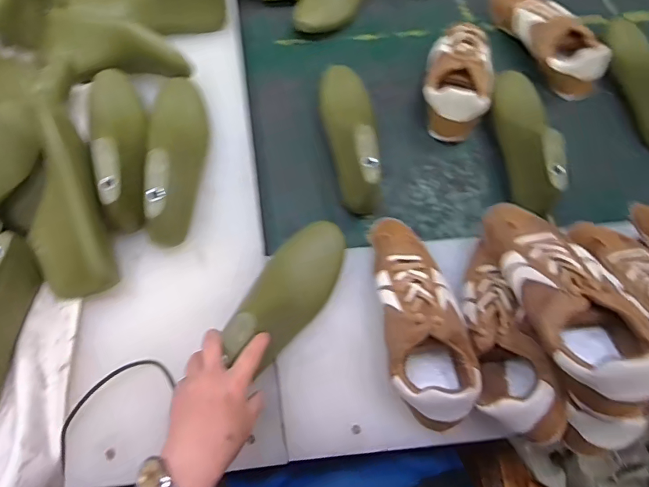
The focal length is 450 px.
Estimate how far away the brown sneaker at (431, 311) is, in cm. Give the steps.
Opposite edges: (381, 218), (452, 426)
True size parallel to the image plane: about 25.5 cm
Size in pixels = sqrt((452 - 381)^2 + (426 - 218)^2) = 220 px
Depth = focal length * true size / size in pixels = 450 * 25.5 / 220 = 52.2 cm
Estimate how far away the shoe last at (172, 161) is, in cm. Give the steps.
Opposite edges: (184, 77), (167, 247)
True size parallel to the image plane: about 23.0 cm
Size in pixels = sqrt((184 - 167)^2 + (247 - 77)^2) = 171 px
Depth = focal length * true size / size in pixels = 450 * 23.0 / 171 = 60.5 cm
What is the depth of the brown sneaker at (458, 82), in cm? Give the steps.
Opposite edges: (467, 23), (450, 142)
True size parallel to the image plane: about 19.2 cm
Size in pixels = sqrt((467 - 450)^2 + (142 - 23)^2) = 120 px
Depth = focal length * true size / size in pixels = 450 * 19.2 / 120 = 72.0 cm
